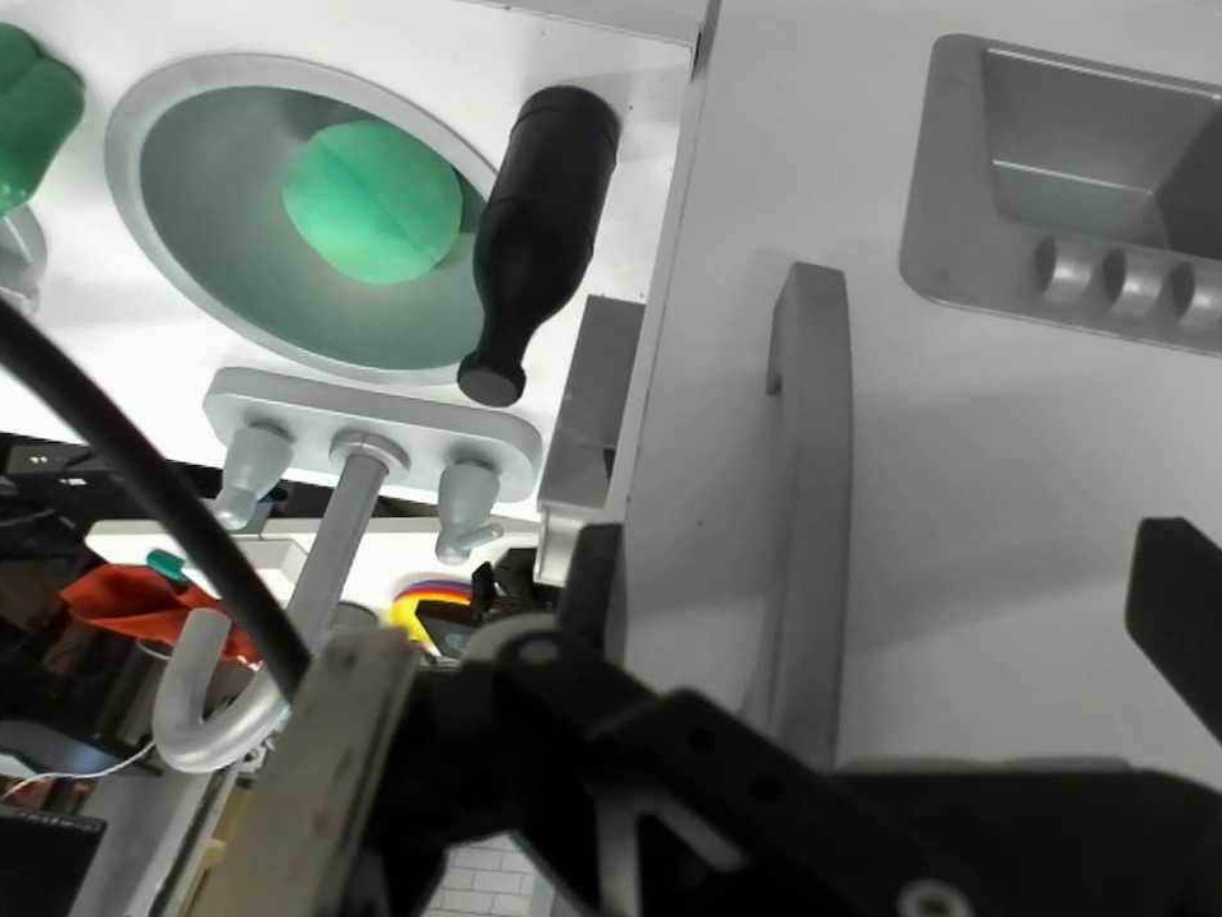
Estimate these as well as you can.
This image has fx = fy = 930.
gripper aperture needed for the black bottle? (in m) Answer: Maybe 0.032 meters.
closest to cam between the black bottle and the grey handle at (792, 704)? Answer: The closer one is the grey handle.
